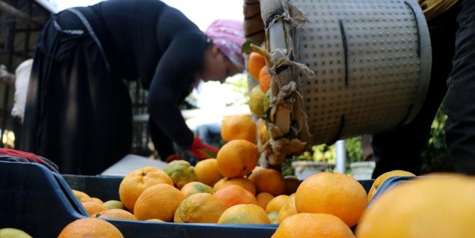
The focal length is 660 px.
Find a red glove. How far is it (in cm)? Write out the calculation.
Position in the image: (201, 149)
Opposite edges: (191, 146), (217, 152)
Size in the image = √((217 - 191)² + (152 - 146)²) = 27 px
Actual size ≈ 11.2 cm
Depth = focal length · actual size / size in the image = 660 · 11.2 / 27 = 273.8 cm
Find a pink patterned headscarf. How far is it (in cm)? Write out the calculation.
Position in the image: (228, 39)
Opposite edges: (218, 20), (244, 69)
Size in the image = √((244 - 218)² + (69 - 20)²) = 55 px
Actual size ≈ 24.1 cm
Depth = focal length · actual size / size in the image = 660 · 24.1 / 55 = 289.2 cm
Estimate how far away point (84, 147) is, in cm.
260.0
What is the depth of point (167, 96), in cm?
261.1
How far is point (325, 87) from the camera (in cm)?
180.4
